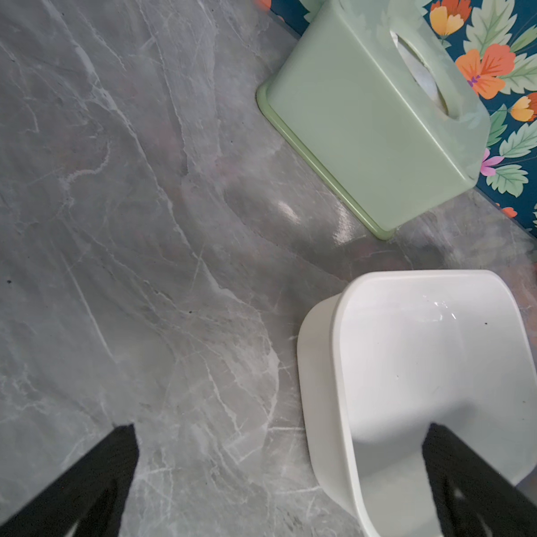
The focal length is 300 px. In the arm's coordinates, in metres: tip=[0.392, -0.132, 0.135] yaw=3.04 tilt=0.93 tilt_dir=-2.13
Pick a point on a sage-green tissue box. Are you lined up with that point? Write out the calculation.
Sage-green tissue box: pixel (388, 135)
Where the gripper would land if lowered vertically: (192, 411)
Error right in the image ~ 0.114 m
Error up in the image ~ 0.191 m
Image right, in the arm's axes = (cos(yaw), sin(yaw)) = (cos(3.04), sin(3.04)) = (-0.995, 0.101)
Image up, in the arm's axes = (-sin(yaw), cos(yaw)) = (-0.101, -0.995)
Move = error right * image right + error up * image up = 0.114 * (-0.995, 0.101) + 0.191 * (-0.101, -0.995) = (-0.133, -0.179) m
Target = tip + move = (0.392, -0.132) + (-0.133, -0.179) = (0.259, -0.311) m
Distance to move = sqrt((-0.133)**2 + (-0.179)**2) = 0.223 m
Lined up (within 0.02 m)? 0.223 >= 0.02, so no
